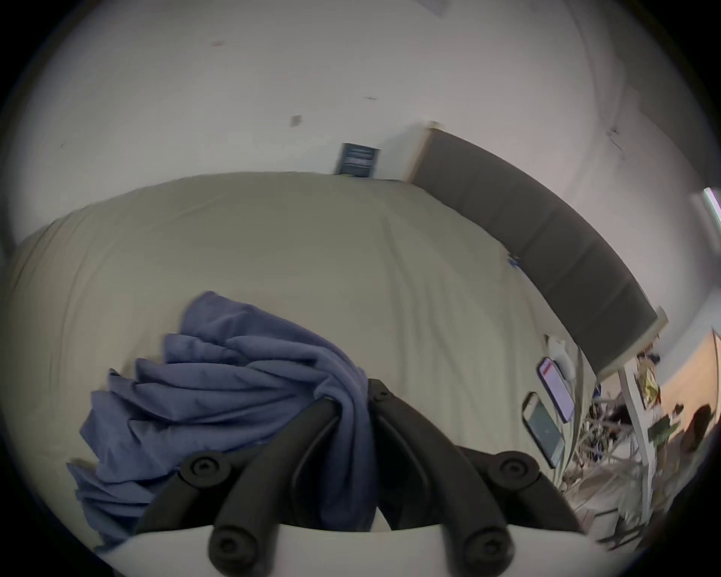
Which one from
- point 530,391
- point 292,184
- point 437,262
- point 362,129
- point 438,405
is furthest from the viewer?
point 362,129

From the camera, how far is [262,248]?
1.111ft

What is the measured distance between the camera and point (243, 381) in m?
0.13

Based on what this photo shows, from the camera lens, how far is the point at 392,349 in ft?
0.93

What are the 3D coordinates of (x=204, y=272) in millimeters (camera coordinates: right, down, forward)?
(-236, -26, 267)

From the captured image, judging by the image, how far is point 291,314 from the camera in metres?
0.27

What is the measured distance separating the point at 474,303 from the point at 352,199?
426 millimetres

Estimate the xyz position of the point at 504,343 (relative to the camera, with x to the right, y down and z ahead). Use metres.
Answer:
(0.287, 0.108, 0.358)

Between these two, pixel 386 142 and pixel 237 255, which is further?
pixel 386 142

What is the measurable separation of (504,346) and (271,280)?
0.44 meters

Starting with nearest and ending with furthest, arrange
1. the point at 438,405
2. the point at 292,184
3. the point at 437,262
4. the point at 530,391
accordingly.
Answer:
the point at 438,405 → the point at 530,391 → the point at 437,262 → the point at 292,184

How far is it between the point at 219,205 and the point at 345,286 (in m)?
0.36

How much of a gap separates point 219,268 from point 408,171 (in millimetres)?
949

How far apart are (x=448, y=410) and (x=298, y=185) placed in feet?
2.15

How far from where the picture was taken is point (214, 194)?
1.394 feet

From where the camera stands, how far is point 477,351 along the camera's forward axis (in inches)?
12.78

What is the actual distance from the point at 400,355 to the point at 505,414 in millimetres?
214

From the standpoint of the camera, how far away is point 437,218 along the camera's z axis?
0.65m

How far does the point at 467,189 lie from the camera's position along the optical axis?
681 millimetres

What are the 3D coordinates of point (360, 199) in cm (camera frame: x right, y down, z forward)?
(0.0, -26.5, 59.6)

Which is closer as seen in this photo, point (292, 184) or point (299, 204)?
point (299, 204)

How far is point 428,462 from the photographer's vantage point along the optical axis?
46mm

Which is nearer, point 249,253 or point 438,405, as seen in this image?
point 438,405
